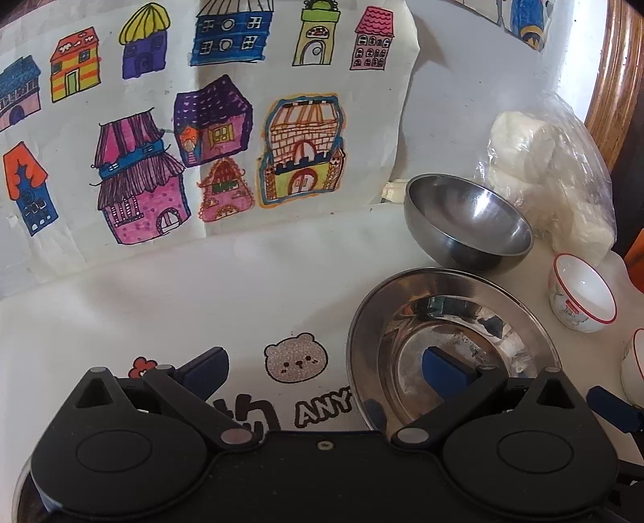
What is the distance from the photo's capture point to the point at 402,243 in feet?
0.89

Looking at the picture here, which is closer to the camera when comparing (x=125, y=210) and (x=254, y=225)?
(x=125, y=210)

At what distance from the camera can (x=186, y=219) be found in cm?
24.0

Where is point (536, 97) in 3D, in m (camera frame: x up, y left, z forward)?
(0.278, -0.325, 0.314)

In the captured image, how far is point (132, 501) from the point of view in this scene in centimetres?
3.4

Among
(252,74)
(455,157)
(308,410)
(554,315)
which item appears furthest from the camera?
(455,157)

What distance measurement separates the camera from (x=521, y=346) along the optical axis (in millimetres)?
188

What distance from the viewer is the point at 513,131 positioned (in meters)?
0.23

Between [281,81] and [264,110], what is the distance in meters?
0.03

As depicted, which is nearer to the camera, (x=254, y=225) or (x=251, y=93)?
(x=251, y=93)

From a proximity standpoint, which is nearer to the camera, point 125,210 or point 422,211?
point 125,210

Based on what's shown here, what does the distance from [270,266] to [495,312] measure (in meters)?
0.18

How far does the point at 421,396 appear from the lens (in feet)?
0.56

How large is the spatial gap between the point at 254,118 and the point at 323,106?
2.34 inches

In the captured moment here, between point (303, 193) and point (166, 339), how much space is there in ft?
0.57

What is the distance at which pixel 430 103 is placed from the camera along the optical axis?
0.26m

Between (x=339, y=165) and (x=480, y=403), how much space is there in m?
0.24

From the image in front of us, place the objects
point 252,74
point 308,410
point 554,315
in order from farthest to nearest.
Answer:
point 554,315 → point 252,74 → point 308,410

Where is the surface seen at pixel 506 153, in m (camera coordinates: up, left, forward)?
(0.126, -0.184, 0.246)

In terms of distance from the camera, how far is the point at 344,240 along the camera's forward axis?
26.7 cm

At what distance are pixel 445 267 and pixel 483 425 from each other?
7.46 inches

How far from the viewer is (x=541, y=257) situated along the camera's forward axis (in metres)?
0.29

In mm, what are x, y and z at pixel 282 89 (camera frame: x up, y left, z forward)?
(146, 33, 200)
